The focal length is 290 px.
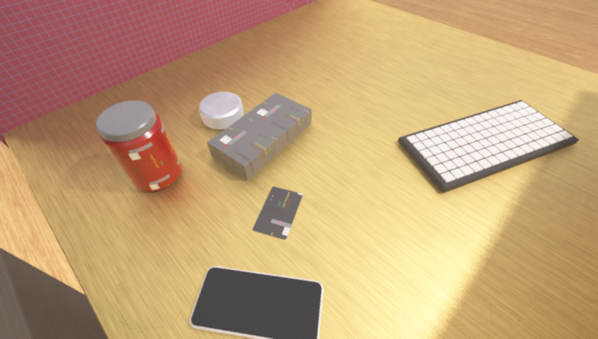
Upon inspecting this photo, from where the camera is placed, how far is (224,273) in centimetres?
38.5

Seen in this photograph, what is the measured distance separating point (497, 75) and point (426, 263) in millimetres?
547

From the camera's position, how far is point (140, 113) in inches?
16.27

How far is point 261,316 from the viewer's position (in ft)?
1.15

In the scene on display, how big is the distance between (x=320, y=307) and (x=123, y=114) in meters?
0.38

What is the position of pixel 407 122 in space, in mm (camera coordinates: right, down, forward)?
(220, -95, 588)

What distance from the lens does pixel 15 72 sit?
544mm

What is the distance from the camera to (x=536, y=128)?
0.55 m

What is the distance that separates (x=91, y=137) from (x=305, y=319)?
52.8 centimetres

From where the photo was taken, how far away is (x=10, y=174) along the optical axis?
1.47 meters

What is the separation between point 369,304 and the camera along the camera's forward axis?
36.6 centimetres

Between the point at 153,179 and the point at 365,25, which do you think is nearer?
the point at 153,179

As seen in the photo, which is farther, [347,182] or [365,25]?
[365,25]

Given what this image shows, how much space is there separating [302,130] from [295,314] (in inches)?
13.15

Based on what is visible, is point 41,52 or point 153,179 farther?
point 41,52

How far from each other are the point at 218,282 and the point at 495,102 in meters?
0.65

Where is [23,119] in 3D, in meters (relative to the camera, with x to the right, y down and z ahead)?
(-0.558, -0.102, 0.591)

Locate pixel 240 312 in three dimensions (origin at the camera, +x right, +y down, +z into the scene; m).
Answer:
(-0.072, 0.174, 0.355)

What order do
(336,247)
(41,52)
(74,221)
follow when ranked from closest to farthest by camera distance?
1. (336,247)
2. (74,221)
3. (41,52)

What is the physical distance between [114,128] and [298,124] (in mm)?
293

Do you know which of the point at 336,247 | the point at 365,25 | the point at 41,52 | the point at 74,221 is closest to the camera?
the point at 336,247

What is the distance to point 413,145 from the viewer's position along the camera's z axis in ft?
1.72

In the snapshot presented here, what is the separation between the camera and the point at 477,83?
0.67m
